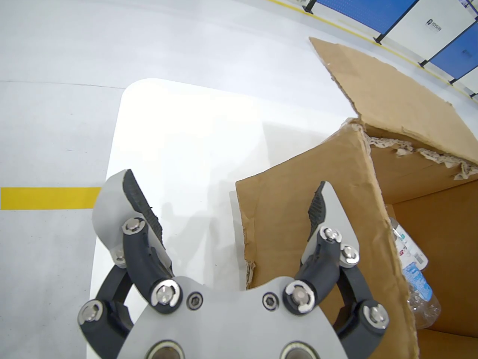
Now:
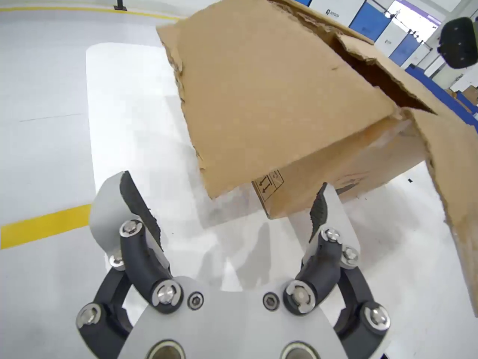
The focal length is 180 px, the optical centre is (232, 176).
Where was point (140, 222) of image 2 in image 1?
on the gripper
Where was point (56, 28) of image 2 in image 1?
out of view
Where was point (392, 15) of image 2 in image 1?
out of view
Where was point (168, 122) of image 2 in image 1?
[191, 234]
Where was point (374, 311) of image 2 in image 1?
on the gripper
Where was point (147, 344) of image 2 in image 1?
on the gripper
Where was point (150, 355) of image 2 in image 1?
on the gripper
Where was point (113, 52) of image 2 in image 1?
[156, 99]
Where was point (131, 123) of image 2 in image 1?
hidden
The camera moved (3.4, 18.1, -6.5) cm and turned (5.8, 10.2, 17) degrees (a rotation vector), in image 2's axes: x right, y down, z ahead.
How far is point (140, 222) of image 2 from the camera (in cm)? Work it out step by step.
In image 1: it moves with the camera, so can't triangulate
Depth by eye ~ 7.8 cm
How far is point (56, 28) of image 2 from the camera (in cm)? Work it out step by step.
In image 1: out of view, so can't triangulate
Depth by eye ~ 141.3 cm
